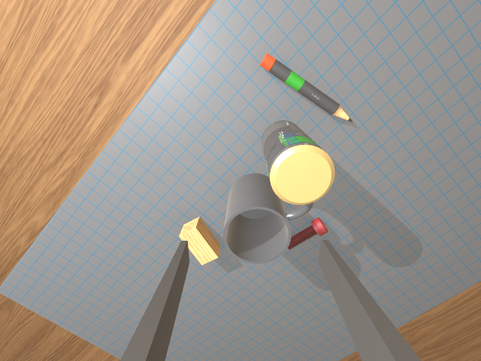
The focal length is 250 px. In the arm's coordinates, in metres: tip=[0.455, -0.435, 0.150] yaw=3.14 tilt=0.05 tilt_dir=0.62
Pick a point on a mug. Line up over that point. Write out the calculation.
Mug: pixel (258, 226)
Where the gripper would land: (249, 151)
Gap right in the image: about 0.013 m
Gap up in the image: about -0.101 m
Image right, in the arm's axes = (cos(yaw), sin(yaw)) = (cos(3.14), sin(3.14)) = (-1.000, 0.002)
Image up, in the arm's axes = (-sin(yaw), cos(yaw)) = (-0.002, -1.000)
Move = gap right * image right + gap up * image up = 0.013 * (-1.000, 0.002) + (-0.101) * (-0.002, -1.000) = (-0.013, 0.101) m
Goal = tip + move = (0.455, -0.435) + (-0.013, 0.101) = (0.442, -0.334) m
Distance to move = sqrt((-0.013)^2 + 0.101^2) = 0.102 m
Lined up before the move (within 0.02 m)? 0.102 >= 0.02, so no
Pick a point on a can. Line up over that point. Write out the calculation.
Can: pixel (296, 164)
Where the gripper would land: (249, 151)
Gap right in the image: about 0.035 m
Gap up in the image: about 0.026 m, after correcting for the viewing angle (in raw pixels, the point is below the landing spot)
Image right, in the arm's axes = (cos(yaw), sin(yaw)) = (cos(3.14), sin(3.14)) = (-1.000, 0.002)
Image up, in the arm's axes = (-sin(yaw), cos(yaw)) = (-0.002, -1.000)
Move = gap right * image right + gap up * image up = 0.035 * (-1.000, 0.002) + 0.026 * (-0.002, -1.000) = (-0.035, -0.026) m
Goal = tip + move = (0.455, -0.435) + (-0.035, -0.026) = (0.420, -0.461) m
Distance to move = sqrt((-0.035)^2 + (-0.026)^2) = 0.044 m
Lined up before the move (within 0.02 m)? 0.044 >= 0.02, so no
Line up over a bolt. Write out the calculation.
Bolt: pixel (308, 232)
Where the gripper would land: (249, 151)
Gap right in the image: about 0.086 m
Gap up in the image: about -0.116 m
Image right, in the arm's axes = (cos(yaw), sin(yaw)) = (cos(3.14), sin(3.14)) = (-1.000, 0.002)
Image up, in the arm's axes = (-sin(yaw), cos(yaw)) = (-0.002, -1.000)
Move = gap right * image right + gap up * image up = 0.086 * (-1.000, 0.002) + (-0.116) * (-0.002, -1.000) = (-0.086, 0.116) m
Goal = tip + move = (0.455, -0.435) + (-0.086, 0.116) = (0.369, -0.319) m
Distance to move = sqrt((-0.086)^2 + 0.116^2) = 0.144 m
Lined up before the move (within 0.02 m)? 0.144 >= 0.02, so no
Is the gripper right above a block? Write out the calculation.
Block: pixel (200, 241)
Where the gripper would land: (249, 151)
Gap right in the image: about -0.069 m
Gap up in the image: about -0.123 m
Image right, in the arm's axes = (cos(yaw), sin(yaw)) = (cos(3.14), sin(3.14)) = (-1.000, 0.002)
Image up, in the arm's axes = (-sin(yaw), cos(yaw)) = (-0.002, -1.000)
Move = gap right * image right + gap up * image up = -0.069 * (-1.000, 0.002) + (-0.123) * (-0.002, -1.000) = (0.069, 0.123) m
Goal = tip + move = (0.455, -0.435) + (0.069, 0.123) = (0.524, -0.312) m
Distance to move = sqrt(0.069^2 + 0.123^2) = 0.141 m
Lined up (within 0.02 m)? 0.141 >= 0.02, so no
